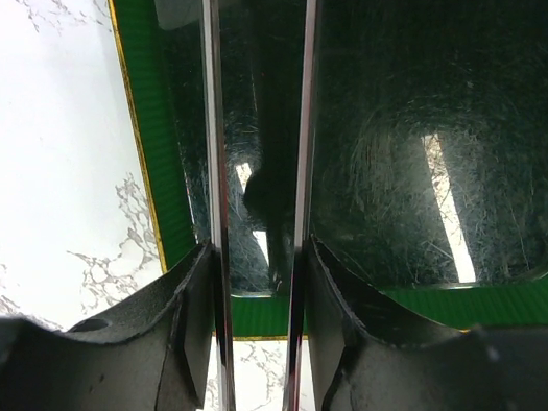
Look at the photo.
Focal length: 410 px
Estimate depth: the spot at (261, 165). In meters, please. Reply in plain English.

Estimated at 0.179 m.

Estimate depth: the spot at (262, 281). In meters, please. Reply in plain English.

Estimated at 0.195 m.

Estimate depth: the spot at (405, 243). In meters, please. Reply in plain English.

Estimated at 0.181 m.

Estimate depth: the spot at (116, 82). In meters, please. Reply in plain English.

Estimated at 0.180 m.

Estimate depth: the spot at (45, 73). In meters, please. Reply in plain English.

Estimated at 0.182 m.

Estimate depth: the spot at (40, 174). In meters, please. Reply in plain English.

Estimated at 0.198 m.

